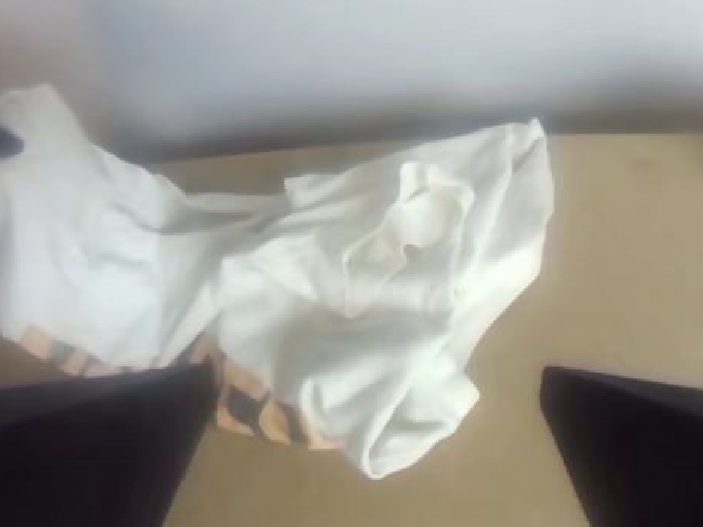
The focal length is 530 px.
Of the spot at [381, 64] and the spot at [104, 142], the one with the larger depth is the spot at [104, 142].
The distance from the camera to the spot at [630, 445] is 0.070 m.
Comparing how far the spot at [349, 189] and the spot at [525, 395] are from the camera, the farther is the spot at [349, 189].
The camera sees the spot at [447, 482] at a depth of 0.312 m.
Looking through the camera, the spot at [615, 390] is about 0.075 m away.
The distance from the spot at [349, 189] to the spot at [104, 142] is 0.648 m.
